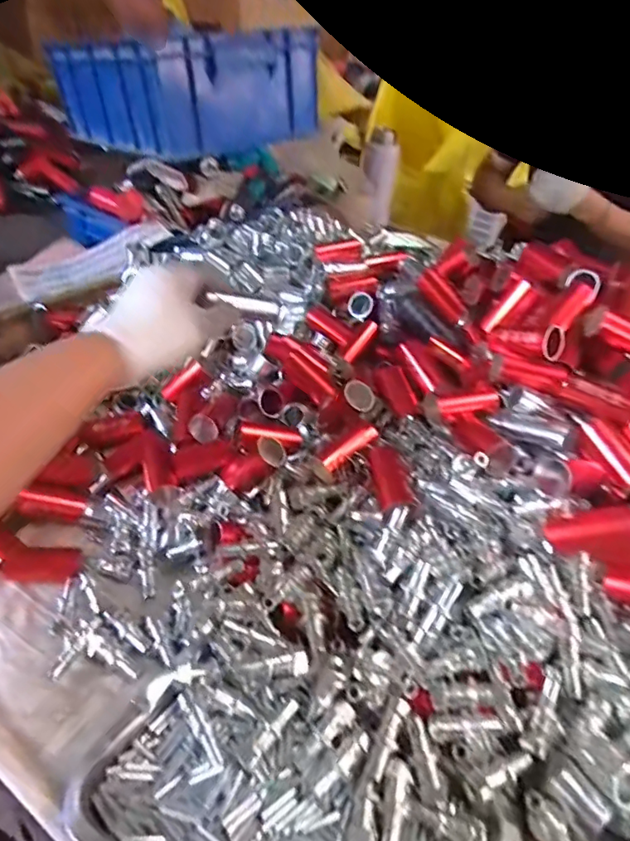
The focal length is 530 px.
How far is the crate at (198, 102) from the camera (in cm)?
82.4
